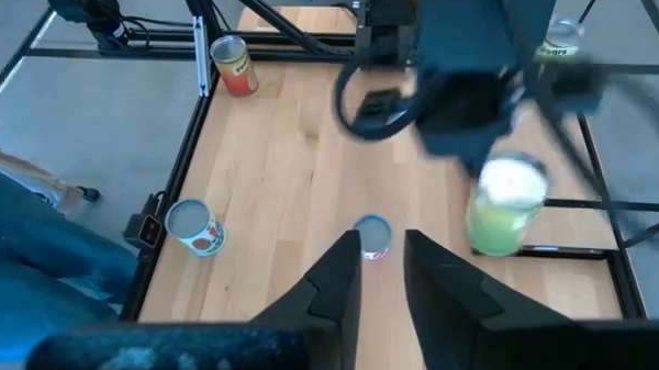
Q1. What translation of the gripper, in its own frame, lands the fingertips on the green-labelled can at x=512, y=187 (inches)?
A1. 5.8 inches to the right, 2.4 inches down, 8.7 inches forward

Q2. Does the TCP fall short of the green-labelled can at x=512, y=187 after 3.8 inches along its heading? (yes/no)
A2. yes

